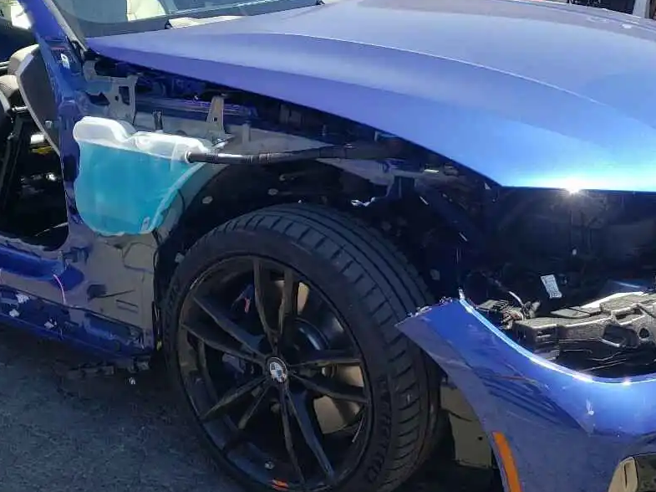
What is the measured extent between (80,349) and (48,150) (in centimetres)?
77

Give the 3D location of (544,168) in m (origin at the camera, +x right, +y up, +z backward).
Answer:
(0.49, 0.18, -2.27)

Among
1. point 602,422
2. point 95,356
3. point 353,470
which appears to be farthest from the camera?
point 95,356

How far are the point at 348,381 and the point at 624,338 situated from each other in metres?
0.71

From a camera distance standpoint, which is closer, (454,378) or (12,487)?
(454,378)

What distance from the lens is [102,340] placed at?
10.0ft

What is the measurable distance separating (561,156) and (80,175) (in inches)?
53.8

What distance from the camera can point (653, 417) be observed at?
85.0 inches

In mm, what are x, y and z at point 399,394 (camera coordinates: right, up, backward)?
(165, -351, -2382)

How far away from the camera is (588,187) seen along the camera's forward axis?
2.26 meters

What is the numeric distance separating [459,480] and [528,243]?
0.81 m

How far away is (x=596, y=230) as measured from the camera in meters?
2.40

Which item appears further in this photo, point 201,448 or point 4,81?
point 4,81

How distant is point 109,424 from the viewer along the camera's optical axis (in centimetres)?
322

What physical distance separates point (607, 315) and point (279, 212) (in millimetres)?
854

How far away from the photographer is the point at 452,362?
87.0 inches

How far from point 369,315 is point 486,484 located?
78 cm

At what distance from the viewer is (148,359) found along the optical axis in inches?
119

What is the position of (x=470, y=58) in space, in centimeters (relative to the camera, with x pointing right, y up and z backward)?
(38, 51, -270)

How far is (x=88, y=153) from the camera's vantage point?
2798 millimetres

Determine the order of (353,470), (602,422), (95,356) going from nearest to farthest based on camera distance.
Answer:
1. (602,422)
2. (353,470)
3. (95,356)

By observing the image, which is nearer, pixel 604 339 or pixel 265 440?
pixel 604 339

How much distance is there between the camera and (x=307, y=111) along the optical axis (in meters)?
2.60
